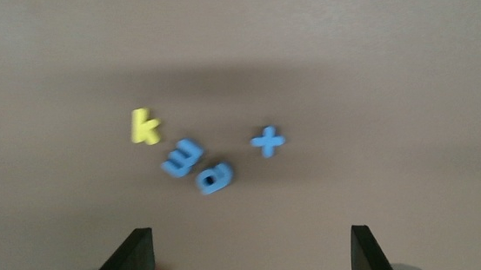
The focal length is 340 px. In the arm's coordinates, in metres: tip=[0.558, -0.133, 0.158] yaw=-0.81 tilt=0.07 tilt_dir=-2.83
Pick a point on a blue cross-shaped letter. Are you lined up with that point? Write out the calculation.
Blue cross-shaped letter: pixel (269, 140)
Where the gripper would land: (266, 144)
Gap right in the picture ≈ 0.003 m
Gap up in the picture ≈ 0.004 m
Picture right, in the arm's axes = (cos(yaw), sin(yaw)) = (cos(-0.81), sin(-0.81)) = (0.689, -0.724)
Picture up, in the arm's axes = (-sin(yaw), cos(yaw)) = (0.724, 0.689)
Move = gap right × picture right + gap up × picture up = 0.003 × (0.689, -0.724) + 0.004 × (0.724, 0.689) = (0.005, 0.001) m
New position = tip + move = (0.558, -0.133) + (0.005, 0.001) = (0.563, -0.132) m
Length of the move = √(0.005² + 0.001²) = 0.005 m
Lined up (within 0.02 m)? 0.005 < 0.02, so yes
